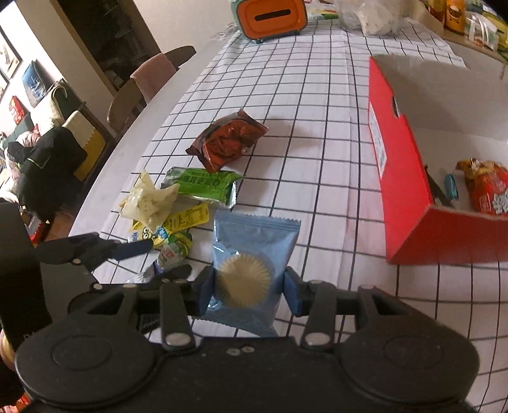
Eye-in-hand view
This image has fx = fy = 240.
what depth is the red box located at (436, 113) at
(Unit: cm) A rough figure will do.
23 centimetres
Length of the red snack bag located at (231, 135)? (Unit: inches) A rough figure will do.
3 inches
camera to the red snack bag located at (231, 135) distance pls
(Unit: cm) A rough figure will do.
28 centimetres
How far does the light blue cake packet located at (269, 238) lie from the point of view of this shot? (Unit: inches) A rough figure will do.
5 inches
